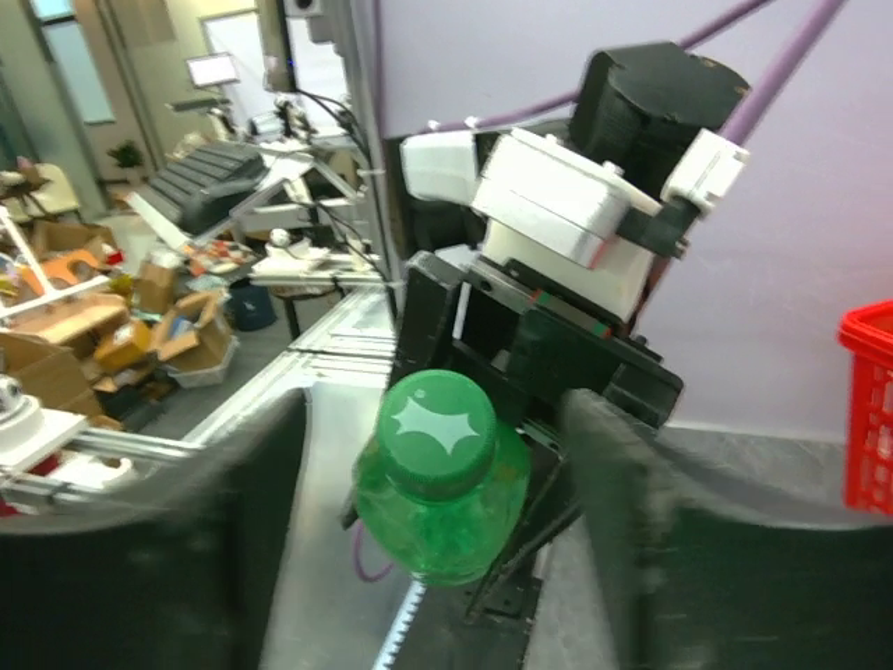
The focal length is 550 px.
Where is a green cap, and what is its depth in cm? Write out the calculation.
Position in the image: (436, 433)
Opposite edges: (436, 370), (436, 500)
Apparent span = 500 − 370 = 130 px
Physical span ≈ 3.2 cm
Depth = focal length × physical span ÷ apparent span = 550 × 3.2 ÷ 130 = 13.5 cm
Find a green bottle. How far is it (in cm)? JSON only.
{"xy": [441, 471], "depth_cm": 12.7}
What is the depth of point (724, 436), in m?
0.716
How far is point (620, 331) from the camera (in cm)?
20.0
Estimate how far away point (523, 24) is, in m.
0.648
